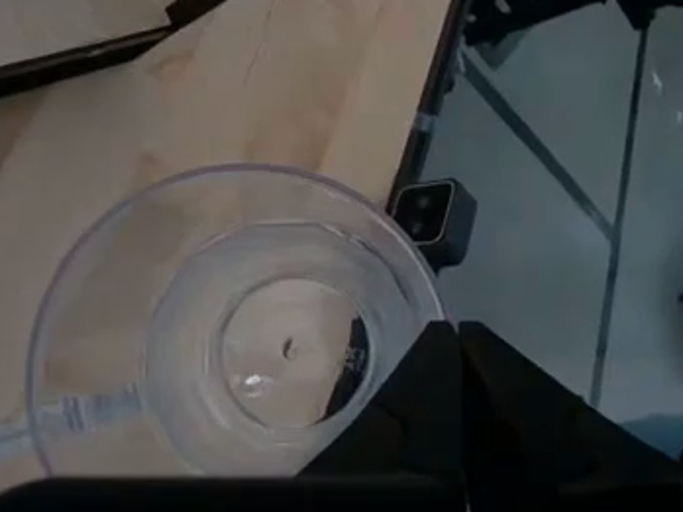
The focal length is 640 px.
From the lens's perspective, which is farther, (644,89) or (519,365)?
(644,89)

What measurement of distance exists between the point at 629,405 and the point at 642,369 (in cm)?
20.8

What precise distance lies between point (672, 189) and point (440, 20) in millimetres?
3059

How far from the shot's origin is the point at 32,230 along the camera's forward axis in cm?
27.2

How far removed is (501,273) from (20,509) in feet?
6.704

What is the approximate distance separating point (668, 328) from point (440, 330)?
3.172 metres

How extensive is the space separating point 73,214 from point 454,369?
9.49 inches

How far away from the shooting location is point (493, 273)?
197.5 cm

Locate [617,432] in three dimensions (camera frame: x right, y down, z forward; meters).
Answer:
(0.029, 0.019, 0.065)

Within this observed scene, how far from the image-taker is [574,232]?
7.722 feet

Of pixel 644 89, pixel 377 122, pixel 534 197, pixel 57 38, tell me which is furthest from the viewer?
pixel 644 89

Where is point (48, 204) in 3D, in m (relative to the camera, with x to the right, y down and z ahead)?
(-0.122, -0.021, 0.277)

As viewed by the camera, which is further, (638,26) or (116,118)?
(638,26)

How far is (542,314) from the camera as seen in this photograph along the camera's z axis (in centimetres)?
214.5

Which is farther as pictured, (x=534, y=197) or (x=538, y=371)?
(x=534, y=197)

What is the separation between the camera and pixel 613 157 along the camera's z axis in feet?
8.702

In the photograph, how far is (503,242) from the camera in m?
2.035

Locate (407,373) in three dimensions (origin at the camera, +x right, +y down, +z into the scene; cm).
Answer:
(0.9, 1.5, 8.2)

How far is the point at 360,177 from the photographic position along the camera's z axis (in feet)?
1.314

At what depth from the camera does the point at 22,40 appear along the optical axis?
0.234 metres

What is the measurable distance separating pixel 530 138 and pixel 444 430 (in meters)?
2.288

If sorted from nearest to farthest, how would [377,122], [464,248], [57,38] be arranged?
[57,38], [464,248], [377,122]

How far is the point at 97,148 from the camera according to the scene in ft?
0.961
